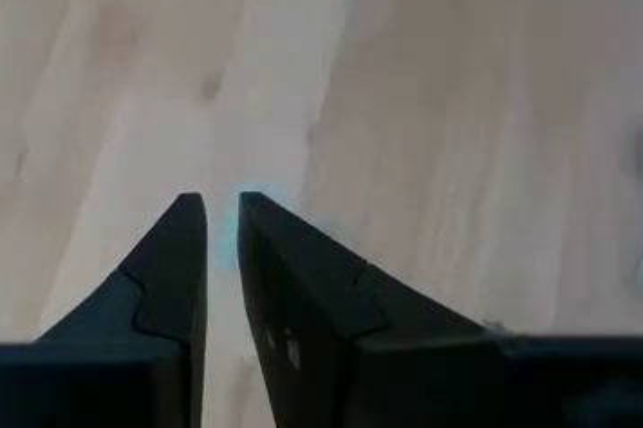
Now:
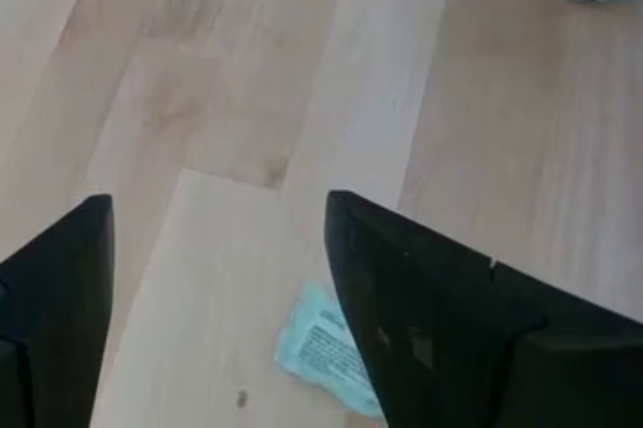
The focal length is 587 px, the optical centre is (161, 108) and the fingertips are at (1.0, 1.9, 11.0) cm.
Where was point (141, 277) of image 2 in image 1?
[87, 187]
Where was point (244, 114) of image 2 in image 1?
[181, 34]
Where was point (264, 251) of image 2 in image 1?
[198, 159]
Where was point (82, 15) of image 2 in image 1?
out of view
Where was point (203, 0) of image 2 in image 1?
out of view
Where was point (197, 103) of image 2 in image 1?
[138, 28]
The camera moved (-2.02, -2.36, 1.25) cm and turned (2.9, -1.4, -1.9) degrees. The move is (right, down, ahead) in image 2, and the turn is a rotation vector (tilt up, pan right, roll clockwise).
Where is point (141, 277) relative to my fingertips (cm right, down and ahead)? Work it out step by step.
In image 1: (87, 187)
Lens distortion: small
Corrected for the turn = (87, 187) rotated by (-2.9, 1.4, 1.9) degrees = (98, 215)
Shift in y = 215 - 277 = -62 px
Pixels from centre = 215 - 108 = 107 px
Depth = (focal length * move down - pixels from centre * move ahead) / shift = (587 * (-2.36) - 107 * 1.25) / (-62) = (-1385.32 - 133.75) / (-62) = -1519.07 / (-62) = 24.5 cm
Right of the camera = (x - centre x) * depth / focal length = (141 - 161) * 24.5 / 587 = -0.8 cm
Down from the camera = (y - centre y) * depth / focal length = (277 - 108) * 24.5 / 587 = 7.1 cm
From the fingertips = (right, down, depth) - fingertips = (-0.8, 7.1, 24.5) - (1.0, 1.9, 11.0) = (-1.8, 5.2, 13.5) cm
Would the fingertips close on that exact spot? no
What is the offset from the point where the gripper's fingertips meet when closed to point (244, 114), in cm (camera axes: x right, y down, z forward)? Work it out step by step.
In image 1: (181, 34)
Lens distortion: small
Corrected for the turn = (181, 34) rotated by (-2.9, 1.4, 1.9) degrees = (197, 65)
Shift in y = 65 - 114 = -49 px
Pixels from centre = 65 - 108 = -43 px
Depth = (focal length * move down - pixels from centre * move ahead) / shift = (587 * (-2.36) - (-43) * 1.25) / (-49) = (-1385.32 - (-53.75)) / (-49) = -1331.57 / (-49) = 27.2 cm
Right of the camera = (x - centre x) * depth / focal length = (244 - 161) * 27.2 / 587 = 3.8 cm
Down from the camera = (y - centre y) * depth / focal length = (114 - 108) * 27.2 / 587 = 0.3 cm
From the fingertips = (right, down, depth) - fingertips = (3.8, 0.3, 27.2) - (1.0, 1.9, 11.0) = (2.8, -1.6, 16.2) cm
Would the fingertips close on that exact spot? no
